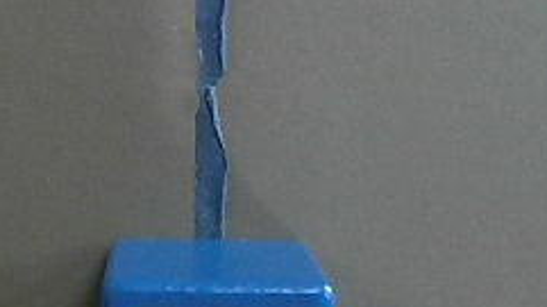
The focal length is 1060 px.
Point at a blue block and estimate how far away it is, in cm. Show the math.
Position in the image: (155, 278)
Edges: (106, 281), (321, 272)
Apparent span = sqrt((321 - 106)^2 + (281 - 272)^2) = 215 px
Real span: about 4.9 cm
Depth = focal length * real span / apparent span = 1060 * 4.9 / 215 = 24.2 cm
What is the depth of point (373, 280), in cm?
27.4
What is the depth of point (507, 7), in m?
0.277
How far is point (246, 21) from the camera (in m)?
0.275
